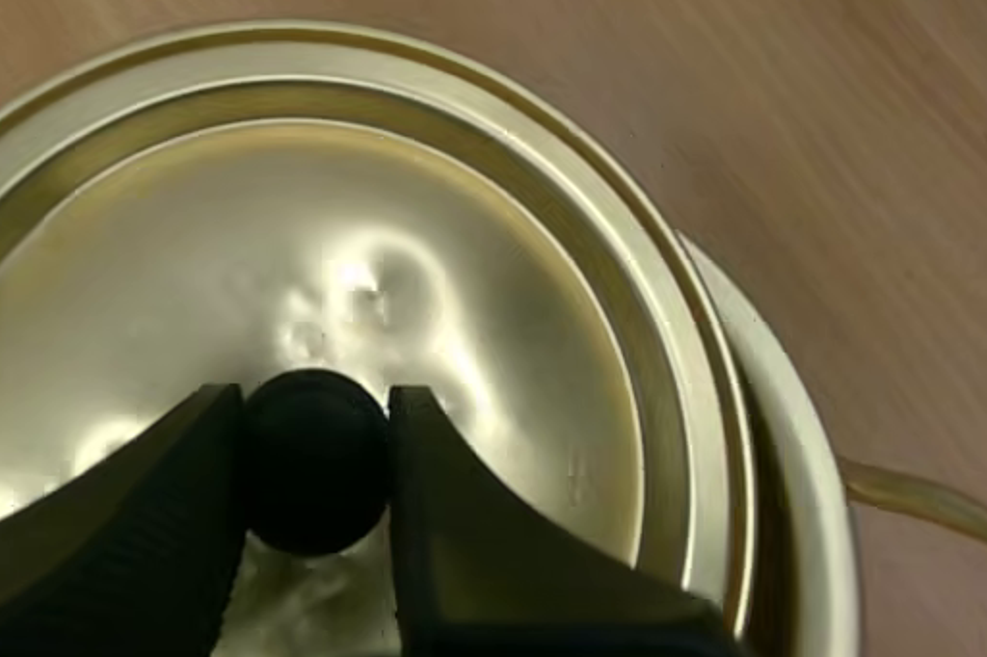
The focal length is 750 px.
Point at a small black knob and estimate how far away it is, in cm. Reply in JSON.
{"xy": [317, 430], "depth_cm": 11.6}
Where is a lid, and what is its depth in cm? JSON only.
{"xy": [253, 201], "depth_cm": 14.2}
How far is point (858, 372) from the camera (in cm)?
23.8
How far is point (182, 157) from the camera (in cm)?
14.1
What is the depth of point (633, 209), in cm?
14.6
